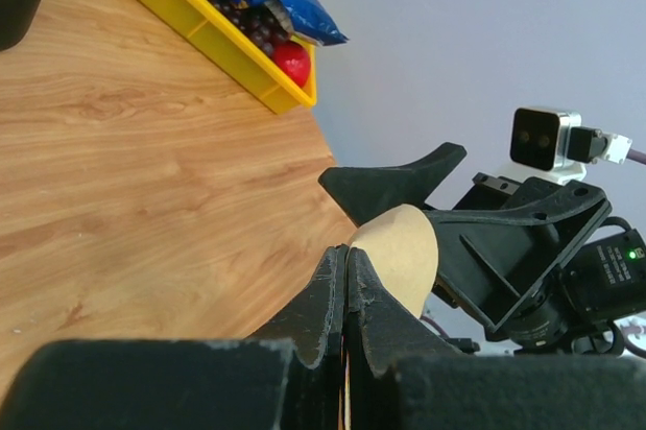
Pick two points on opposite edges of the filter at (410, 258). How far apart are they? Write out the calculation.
Physical span ≈ 3.8 cm
Edge pixels: (376, 217), (432, 284)
Span in pixels = √((432 - 376)² + (284 - 217)²) = 87 px
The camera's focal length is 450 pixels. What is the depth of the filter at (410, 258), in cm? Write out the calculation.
Depth = focal length · physical span / span in pixels = 450 · 3.8 / 87 = 19.7 cm
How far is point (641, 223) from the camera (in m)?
0.675
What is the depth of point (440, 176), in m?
0.339
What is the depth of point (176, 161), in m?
0.459
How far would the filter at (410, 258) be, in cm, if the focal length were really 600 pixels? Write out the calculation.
Depth = focal length · physical span / span in pixels = 600 · 3.8 / 87 = 26.2 cm
